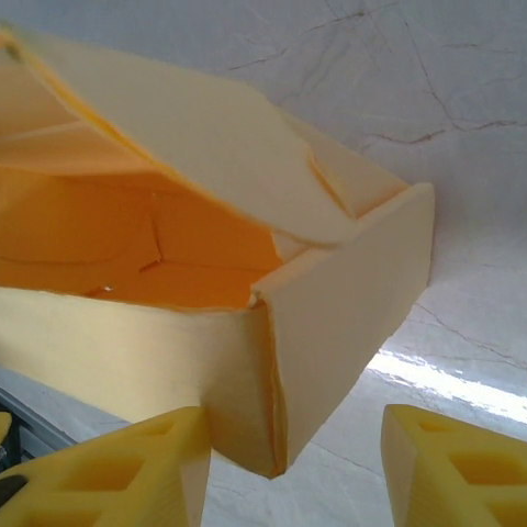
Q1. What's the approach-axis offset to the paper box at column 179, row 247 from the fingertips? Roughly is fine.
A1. 14 centimetres

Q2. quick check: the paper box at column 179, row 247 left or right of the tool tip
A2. left

